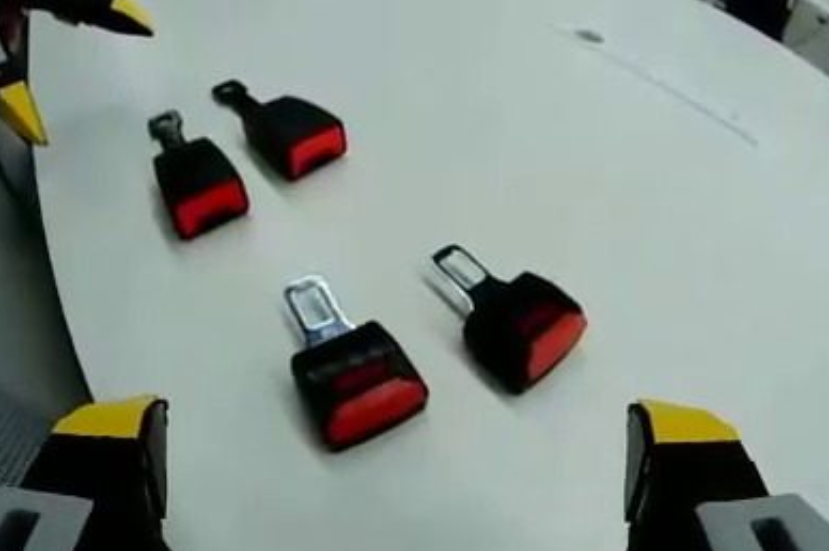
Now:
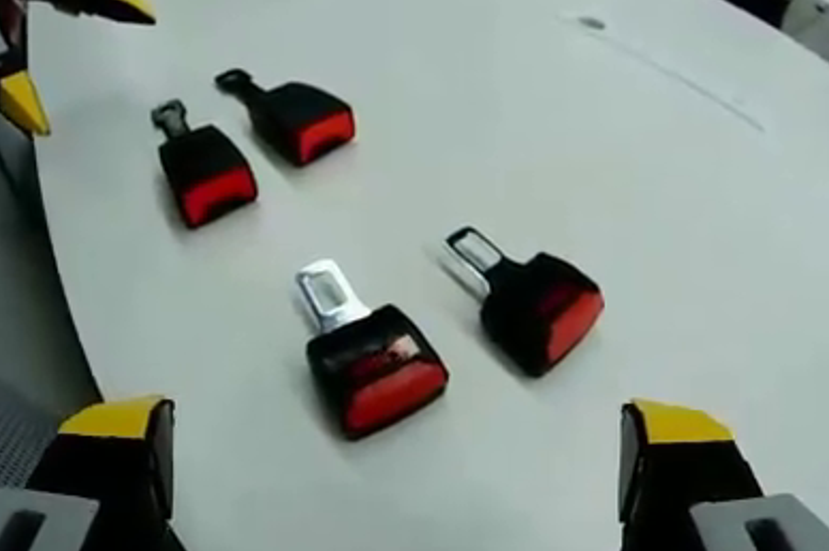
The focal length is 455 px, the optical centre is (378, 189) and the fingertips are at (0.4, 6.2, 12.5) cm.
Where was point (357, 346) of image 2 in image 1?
[341, 360]
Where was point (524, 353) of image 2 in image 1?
[506, 371]
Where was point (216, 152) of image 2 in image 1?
[209, 165]
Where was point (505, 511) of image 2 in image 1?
[485, 523]
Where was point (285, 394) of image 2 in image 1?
[270, 405]
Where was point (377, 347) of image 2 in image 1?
[360, 361]
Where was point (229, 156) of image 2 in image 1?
[222, 170]
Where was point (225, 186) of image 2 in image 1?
[217, 199]
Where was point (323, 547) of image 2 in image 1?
out of view
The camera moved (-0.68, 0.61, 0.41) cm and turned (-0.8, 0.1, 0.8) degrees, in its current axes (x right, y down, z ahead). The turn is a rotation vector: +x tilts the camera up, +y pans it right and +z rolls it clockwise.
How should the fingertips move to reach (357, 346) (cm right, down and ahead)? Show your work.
Match in image 1: (341, 360)
Lens distortion: too large to triangulate
Depth by eye ≈ 18.5 cm
Right of the camera ≈ -0.9 cm
Down from the camera ≈ 6.7 cm
From the fingertips = (right, down, depth) − fingertips = (-0.9, 6.7, 18.5) − (0.4, 6.2, 12.5) = (-1.3, 0.5, 6.0) cm
Would the fingertips close on that exact spot? no
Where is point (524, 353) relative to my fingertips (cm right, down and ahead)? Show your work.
Match in image 1: (506, 371)
Lens distortion: too large to triangulate
Depth by eye ≈ 19.5 cm
Right of the camera ≈ 6.8 cm
Down from the camera ≈ 7.7 cm
From the fingertips = (right, down, depth) − fingertips = (6.8, 7.7, 19.5) − (0.4, 6.2, 12.5) = (6.4, 1.5, 7.0) cm
Would the fingertips close on that exact spot? no
